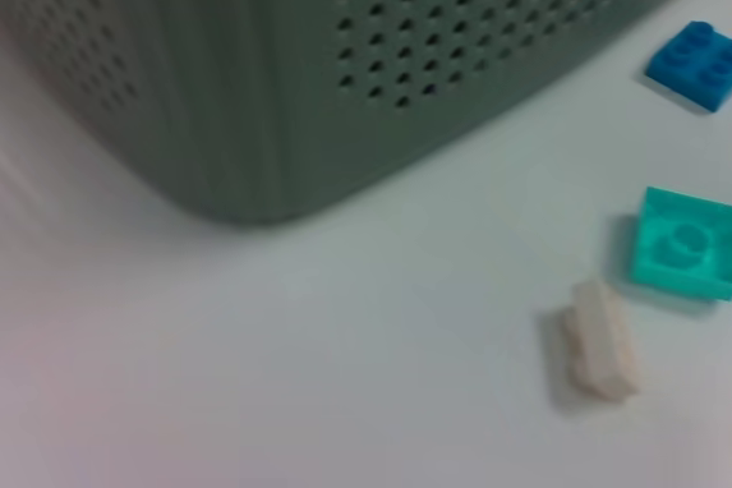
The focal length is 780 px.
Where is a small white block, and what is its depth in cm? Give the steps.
Pixel: (603, 363)
Edge pixels: (583, 282), (611, 399)
Size in the image = sqrt((611 - 583)^2 + (399 - 282)^2) = 120 px
True size ≈ 3.4 cm
Depth = focal length * true size / size in the image = 780 * 3.4 / 120 = 22.1 cm
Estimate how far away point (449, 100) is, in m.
0.259
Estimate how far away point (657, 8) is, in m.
0.340
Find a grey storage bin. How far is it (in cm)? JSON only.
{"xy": [268, 37], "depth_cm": 18.8}
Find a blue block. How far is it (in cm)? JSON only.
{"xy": [703, 65], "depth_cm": 30.4}
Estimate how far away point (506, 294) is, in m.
0.248
